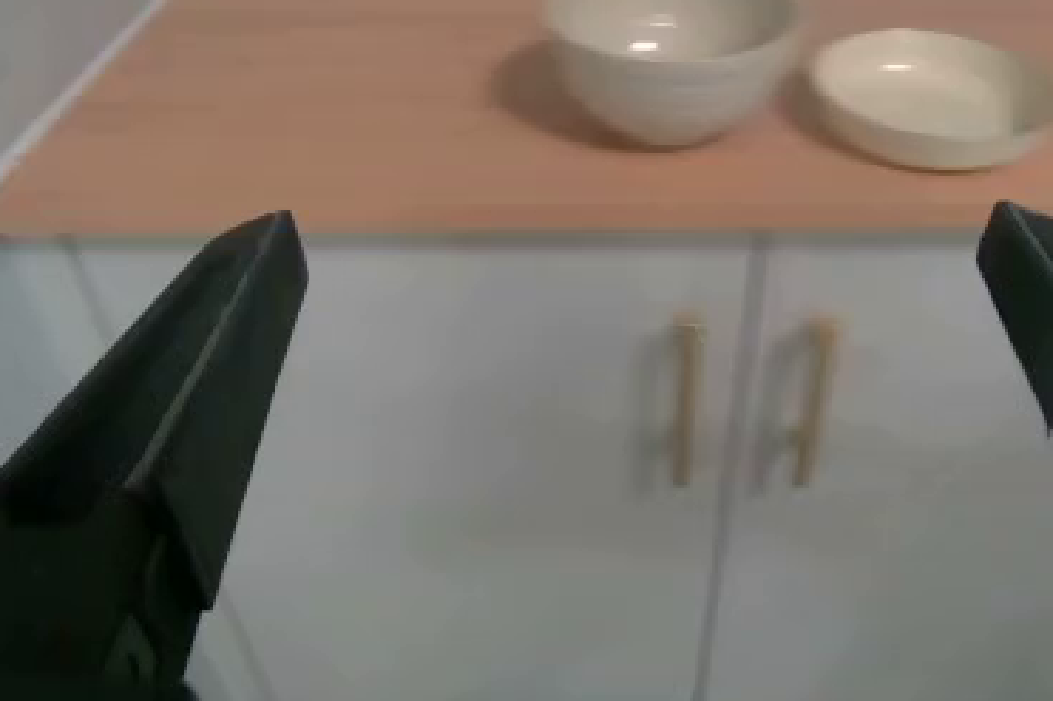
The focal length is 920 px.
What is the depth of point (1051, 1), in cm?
71.0
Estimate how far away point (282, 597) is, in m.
0.72
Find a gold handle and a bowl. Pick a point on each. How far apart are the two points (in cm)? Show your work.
Gold handle: pixel (824, 333), depth: about 53.0 cm
Bowl: pixel (674, 29), depth: about 57.6 cm
Gap across the image: about 20.5 cm
Depth gap = 57.6 - 53.0 = 4.6 cm
Total distance = sqrt(gap across the image^2 + depth gap^2) = sqrt(20.5^2 + 4.6^2) = 21.0 cm
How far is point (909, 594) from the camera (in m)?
0.70
